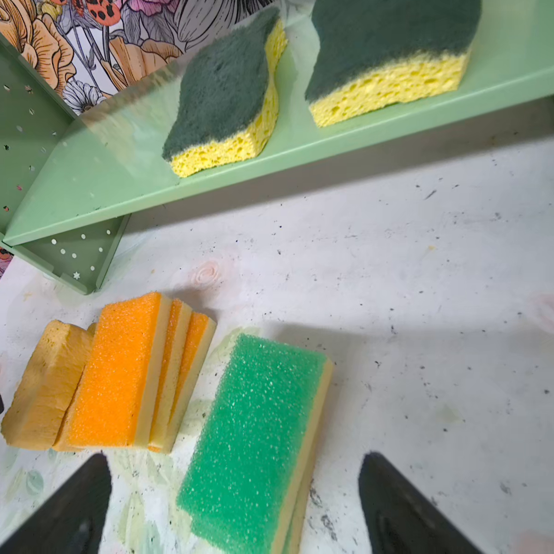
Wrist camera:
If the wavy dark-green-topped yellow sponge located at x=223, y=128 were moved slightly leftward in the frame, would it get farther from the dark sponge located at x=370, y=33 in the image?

yes

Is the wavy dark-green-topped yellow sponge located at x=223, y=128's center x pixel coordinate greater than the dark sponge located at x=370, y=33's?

no

